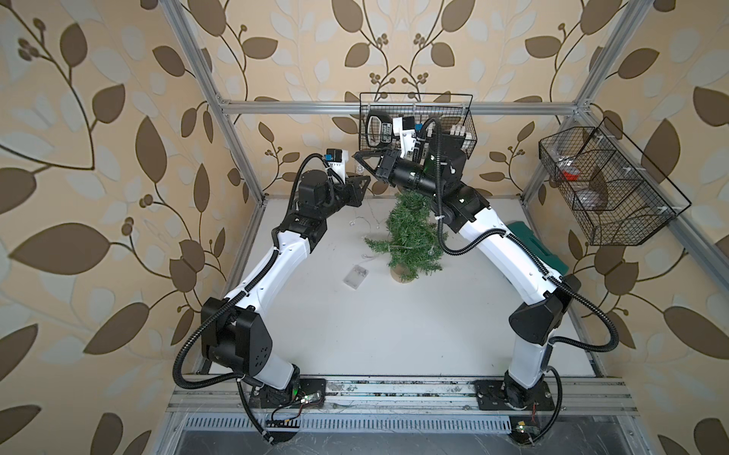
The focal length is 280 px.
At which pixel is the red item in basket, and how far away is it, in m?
(570, 177), 0.836 m
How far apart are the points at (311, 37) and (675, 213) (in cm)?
99.7
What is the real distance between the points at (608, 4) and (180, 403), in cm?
155.3
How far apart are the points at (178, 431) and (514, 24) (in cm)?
139.1
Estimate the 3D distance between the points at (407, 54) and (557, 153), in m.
0.546
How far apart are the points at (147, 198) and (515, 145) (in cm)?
118.2
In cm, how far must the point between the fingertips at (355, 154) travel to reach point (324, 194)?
11.4
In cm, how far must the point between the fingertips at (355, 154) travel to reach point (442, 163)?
21.2
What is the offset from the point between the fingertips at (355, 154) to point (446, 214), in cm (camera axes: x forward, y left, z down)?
-10.0, -17.6, 13.7
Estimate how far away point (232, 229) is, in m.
0.993
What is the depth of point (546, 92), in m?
0.914
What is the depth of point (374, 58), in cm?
83.8
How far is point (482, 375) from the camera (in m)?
0.790
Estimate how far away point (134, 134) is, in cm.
64.1
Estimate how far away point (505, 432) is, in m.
0.707
